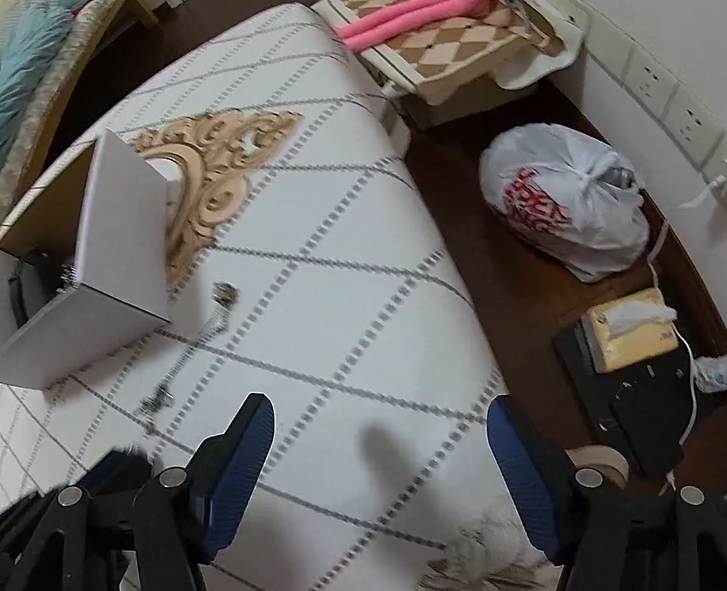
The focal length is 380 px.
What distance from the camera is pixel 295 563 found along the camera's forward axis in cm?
14.5

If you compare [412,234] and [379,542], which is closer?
[379,542]

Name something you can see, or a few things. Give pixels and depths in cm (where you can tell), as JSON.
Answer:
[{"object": "white plastic bag", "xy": [568, 203], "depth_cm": 42.9}, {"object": "chain", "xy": [190, 351]}, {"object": "tissue box", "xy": [634, 338], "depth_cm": 43.2}, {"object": "gold ornament", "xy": [214, 159], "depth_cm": 24.4}, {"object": "round table", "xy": [320, 265], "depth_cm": 19.1}]

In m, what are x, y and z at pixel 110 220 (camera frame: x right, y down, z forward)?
(-0.141, -0.042, 0.177)

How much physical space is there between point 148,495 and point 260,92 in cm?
27.8

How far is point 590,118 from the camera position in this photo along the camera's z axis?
555 mm

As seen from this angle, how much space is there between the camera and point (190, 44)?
1274mm

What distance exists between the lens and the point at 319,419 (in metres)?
0.165

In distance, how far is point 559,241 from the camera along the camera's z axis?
48.0 cm

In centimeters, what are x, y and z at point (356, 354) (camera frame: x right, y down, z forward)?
(-0.3, 2.6, 17.0)

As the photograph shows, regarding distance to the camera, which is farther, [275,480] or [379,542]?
[275,480]

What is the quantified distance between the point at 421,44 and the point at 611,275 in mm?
503

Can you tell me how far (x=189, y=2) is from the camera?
1566mm

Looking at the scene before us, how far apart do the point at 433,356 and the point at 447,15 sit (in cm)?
67.2

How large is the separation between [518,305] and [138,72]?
1866 millimetres

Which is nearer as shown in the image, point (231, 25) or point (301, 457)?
point (301, 457)

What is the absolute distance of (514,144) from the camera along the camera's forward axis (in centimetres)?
55.9

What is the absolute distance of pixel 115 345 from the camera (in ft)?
0.682
